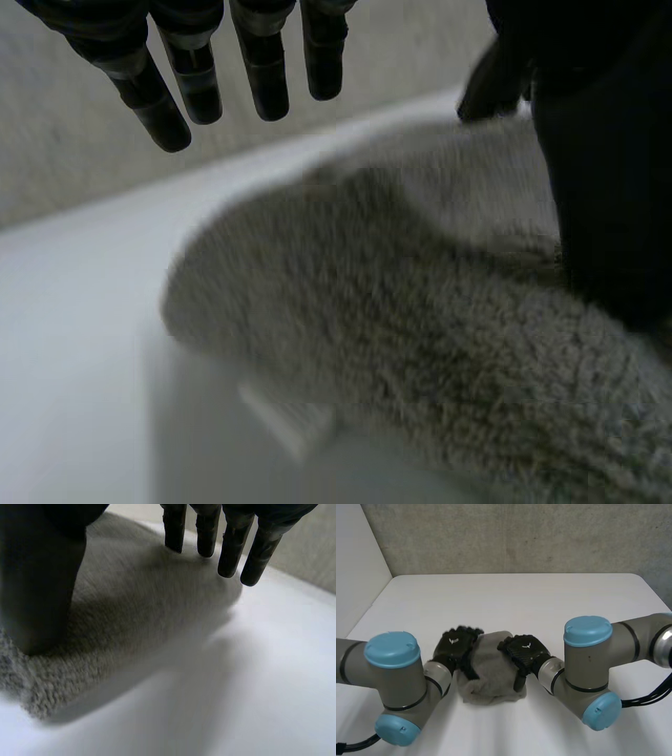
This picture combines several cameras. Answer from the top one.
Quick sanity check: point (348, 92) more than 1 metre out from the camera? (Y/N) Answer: N
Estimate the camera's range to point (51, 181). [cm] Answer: About 56.5 centimetres
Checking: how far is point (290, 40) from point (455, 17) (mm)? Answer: About 348 millimetres
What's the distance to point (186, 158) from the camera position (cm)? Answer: About 63.8 centimetres
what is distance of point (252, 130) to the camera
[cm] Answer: About 67.2 centimetres
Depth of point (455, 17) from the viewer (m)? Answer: About 0.786 metres
